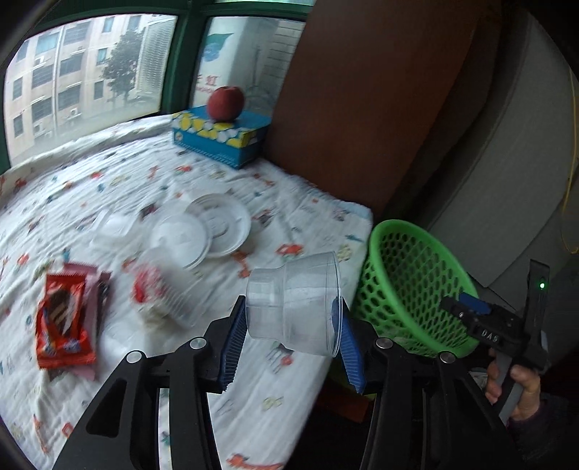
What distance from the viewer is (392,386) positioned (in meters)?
0.056

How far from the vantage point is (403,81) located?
271 mm

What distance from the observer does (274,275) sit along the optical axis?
0.125 meters

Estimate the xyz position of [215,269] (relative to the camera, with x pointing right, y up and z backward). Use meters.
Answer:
(-0.092, -0.030, -0.269)

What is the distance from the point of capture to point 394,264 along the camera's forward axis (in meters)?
0.442

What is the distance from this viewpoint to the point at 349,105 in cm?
34.3

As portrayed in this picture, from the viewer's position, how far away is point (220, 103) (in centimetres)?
37.6

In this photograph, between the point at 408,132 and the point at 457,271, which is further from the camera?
the point at 457,271

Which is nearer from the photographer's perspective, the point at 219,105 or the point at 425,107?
the point at 425,107

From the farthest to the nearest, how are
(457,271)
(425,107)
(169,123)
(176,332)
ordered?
(169,123)
(457,271)
(425,107)
(176,332)

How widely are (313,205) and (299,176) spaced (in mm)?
102

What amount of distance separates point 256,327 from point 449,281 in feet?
1.433

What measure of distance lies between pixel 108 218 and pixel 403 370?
13.99 inches

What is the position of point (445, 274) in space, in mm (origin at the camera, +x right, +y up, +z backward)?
(329, -60, -383)

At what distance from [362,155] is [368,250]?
0.184 m

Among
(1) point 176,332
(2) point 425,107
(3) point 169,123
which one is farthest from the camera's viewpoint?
(3) point 169,123

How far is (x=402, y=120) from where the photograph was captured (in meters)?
0.315

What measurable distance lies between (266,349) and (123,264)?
208 millimetres

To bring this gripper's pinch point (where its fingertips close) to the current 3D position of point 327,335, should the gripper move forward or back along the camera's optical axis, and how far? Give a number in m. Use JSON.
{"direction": "back", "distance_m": 0.027}

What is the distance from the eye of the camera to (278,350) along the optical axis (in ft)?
0.701

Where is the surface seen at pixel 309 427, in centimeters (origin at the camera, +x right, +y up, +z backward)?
(4.4, -39.8, -36.7)

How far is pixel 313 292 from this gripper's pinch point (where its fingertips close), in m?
0.026

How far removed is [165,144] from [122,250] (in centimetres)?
35.6

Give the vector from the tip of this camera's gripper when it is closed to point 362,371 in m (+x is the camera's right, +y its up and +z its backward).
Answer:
(0.028, -0.012, 0.060)

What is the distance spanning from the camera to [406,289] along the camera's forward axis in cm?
45.5

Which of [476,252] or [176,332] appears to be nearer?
[176,332]

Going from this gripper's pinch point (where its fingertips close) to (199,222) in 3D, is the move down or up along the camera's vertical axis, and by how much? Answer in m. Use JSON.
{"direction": "up", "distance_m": 0.066}
